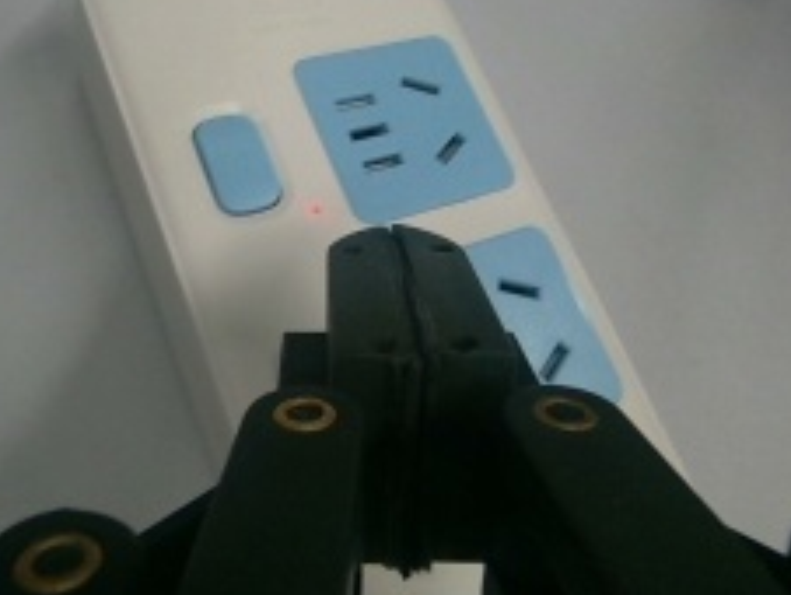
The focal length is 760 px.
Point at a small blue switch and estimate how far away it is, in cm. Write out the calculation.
Pixel: (243, 180)
Opposite edges: (209, 175), (268, 153)
Span in pixels = √((268 - 209)² + (175 - 153)²) = 63 px
Physical span ≈ 1.1 cm
Distance = focal length × physical span / span in pixels = 760 × 1.1 / 63 = 13.3 cm
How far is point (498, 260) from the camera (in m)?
0.134
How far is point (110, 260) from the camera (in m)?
0.144
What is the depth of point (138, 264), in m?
0.145
